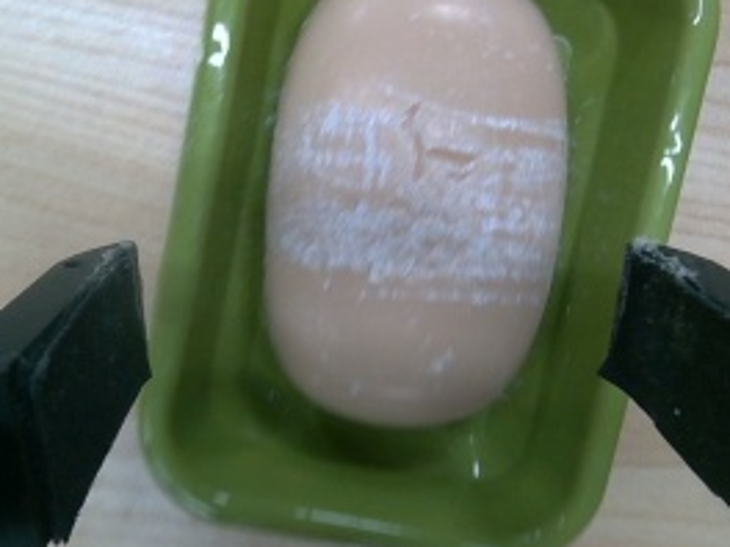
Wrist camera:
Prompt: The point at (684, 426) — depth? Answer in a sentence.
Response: Relative to the camera, the point at (684, 426) sits at a depth of 0.080 m.

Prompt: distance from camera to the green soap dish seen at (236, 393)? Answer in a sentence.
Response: Seen from the camera, the green soap dish seen at (236, 393) lies at a depth of 0.137 m.

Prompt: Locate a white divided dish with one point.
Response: I don't see any white divided dish in this image.

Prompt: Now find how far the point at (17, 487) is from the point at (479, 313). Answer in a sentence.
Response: The direct distance between the point at (479, 313) and the point at (17, 487) works out to 0.078 m.

